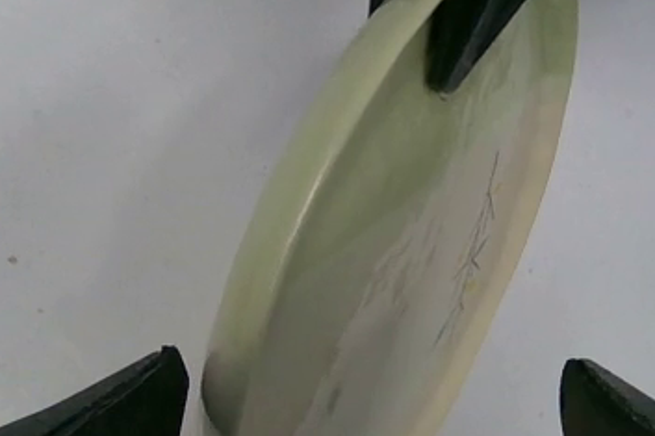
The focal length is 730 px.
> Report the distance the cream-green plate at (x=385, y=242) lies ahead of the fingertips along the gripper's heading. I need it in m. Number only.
0.051
